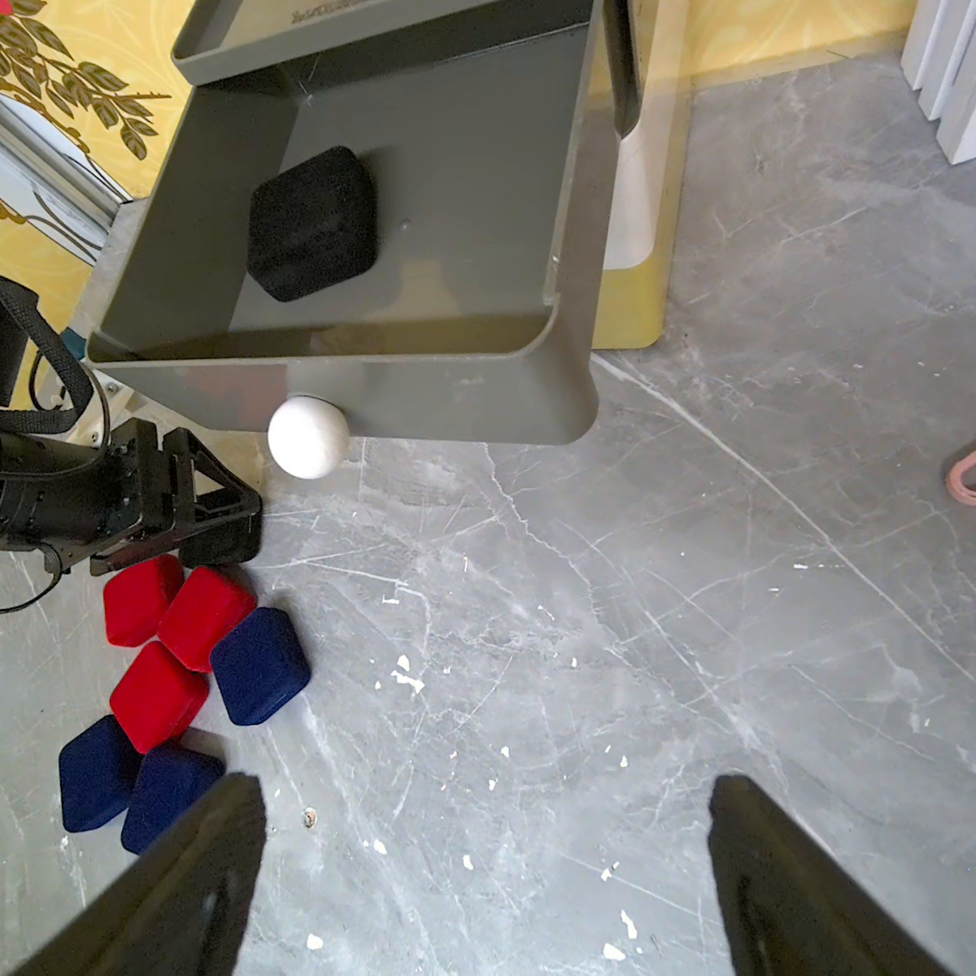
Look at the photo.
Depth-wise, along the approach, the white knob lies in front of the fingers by 120 millimeters.
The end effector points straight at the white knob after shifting 60 millimeters left and 18 millimeters up.
